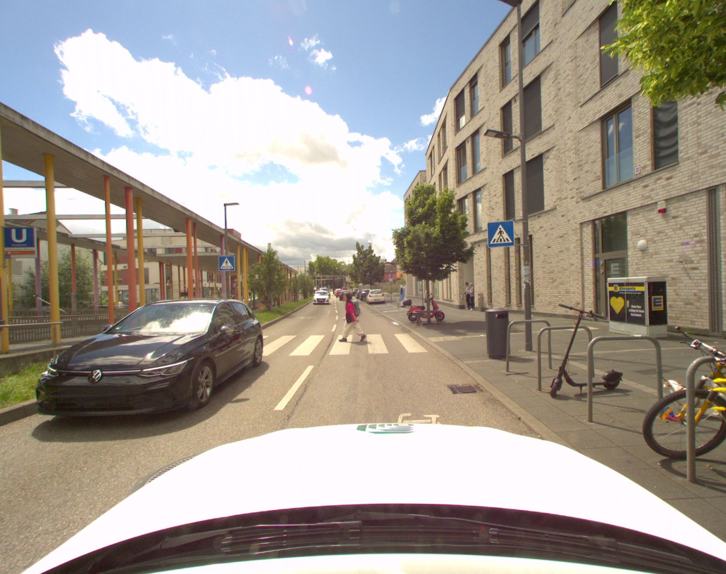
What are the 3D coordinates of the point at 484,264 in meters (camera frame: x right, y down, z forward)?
(6.97, -1.28, 19.73)

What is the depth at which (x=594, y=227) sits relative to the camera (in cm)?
1225

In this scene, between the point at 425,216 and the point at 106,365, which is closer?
the point at 106,365

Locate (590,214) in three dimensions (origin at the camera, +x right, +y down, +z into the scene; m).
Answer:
(8.21, -2.57, 12.28)

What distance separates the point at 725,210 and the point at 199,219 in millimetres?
23961

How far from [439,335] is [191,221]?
17984 millimetres

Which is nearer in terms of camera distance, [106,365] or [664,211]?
[106,365]

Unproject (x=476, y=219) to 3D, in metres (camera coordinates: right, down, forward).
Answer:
(6.85, -3.98, 20.94)

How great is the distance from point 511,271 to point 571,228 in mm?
4220

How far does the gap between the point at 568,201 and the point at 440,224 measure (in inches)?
200

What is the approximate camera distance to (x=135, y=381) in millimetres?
4248

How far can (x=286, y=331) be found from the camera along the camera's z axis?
13.9m

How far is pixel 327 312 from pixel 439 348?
55.5ft

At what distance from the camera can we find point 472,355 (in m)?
7.74

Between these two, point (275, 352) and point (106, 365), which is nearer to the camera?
point (106, 365)

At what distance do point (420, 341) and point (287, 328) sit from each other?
6692mm

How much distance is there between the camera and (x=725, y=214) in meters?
7.90

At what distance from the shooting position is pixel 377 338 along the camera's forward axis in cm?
1146

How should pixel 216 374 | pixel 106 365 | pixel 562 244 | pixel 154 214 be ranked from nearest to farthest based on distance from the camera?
pixel 106 365 → pixel 216 374 → pixel 562 244 → pixel 154 214

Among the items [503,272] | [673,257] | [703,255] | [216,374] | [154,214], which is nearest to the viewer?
[216,374]

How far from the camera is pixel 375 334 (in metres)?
12.6

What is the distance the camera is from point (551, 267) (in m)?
14.5

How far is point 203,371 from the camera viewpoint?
4.90 meters
